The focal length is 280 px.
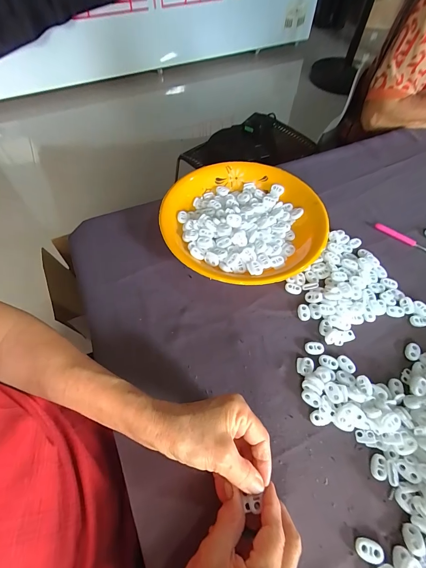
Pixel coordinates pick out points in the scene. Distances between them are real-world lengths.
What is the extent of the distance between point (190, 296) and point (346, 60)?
97.32 inches

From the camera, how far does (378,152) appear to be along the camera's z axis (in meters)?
0.579

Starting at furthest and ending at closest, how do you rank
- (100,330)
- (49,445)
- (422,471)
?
(100,330), (422,471), (49,445)

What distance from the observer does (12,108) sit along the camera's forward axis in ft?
5.962

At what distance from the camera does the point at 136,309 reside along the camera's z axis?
374 millimetres

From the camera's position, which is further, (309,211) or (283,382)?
(309,211)

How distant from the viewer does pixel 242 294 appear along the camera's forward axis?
0.387m

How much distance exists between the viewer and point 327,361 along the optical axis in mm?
337

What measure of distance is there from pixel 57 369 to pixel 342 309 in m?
0.331

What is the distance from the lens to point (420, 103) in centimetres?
61.2

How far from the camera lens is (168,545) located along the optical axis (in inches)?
9.86

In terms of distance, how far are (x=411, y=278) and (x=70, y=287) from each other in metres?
0.753

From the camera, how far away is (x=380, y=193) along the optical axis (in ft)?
1.680

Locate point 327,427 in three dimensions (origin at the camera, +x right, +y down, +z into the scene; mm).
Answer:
(122, 153, 301)

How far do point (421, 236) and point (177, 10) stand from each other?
214.7cm

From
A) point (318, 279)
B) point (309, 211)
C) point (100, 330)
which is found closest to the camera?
point (100, 330)

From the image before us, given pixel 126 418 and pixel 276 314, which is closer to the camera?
pixel 126 418

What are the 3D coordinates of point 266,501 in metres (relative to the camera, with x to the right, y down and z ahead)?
(0.045, 0.185, 0.239)

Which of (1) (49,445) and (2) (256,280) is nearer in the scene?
(1) (49,445)

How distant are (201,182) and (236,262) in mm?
177

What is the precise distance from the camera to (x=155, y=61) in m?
1.929

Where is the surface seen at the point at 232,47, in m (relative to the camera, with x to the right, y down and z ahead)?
(0.149, -1.771, 2.121)

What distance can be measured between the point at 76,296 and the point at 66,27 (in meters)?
1.669
